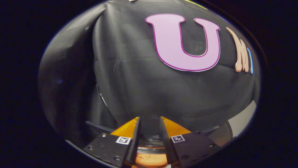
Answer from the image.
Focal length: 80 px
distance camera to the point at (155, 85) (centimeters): 31.8
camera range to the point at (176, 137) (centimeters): 6.2
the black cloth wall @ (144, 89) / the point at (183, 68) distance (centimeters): 19.0
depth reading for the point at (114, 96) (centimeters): 30.1
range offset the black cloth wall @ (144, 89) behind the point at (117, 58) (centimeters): 6.8
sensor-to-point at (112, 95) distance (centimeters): 29.5
